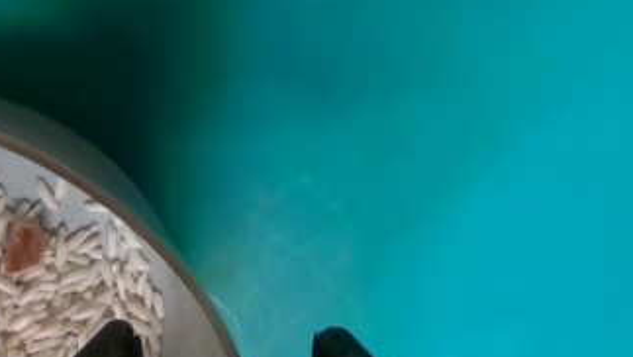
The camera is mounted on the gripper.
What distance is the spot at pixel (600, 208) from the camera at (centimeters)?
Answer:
Maybe 15.8 centimeters.
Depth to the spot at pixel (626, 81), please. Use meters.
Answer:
It's about 0.147 meters away.
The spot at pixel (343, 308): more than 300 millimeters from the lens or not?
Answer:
Nope.
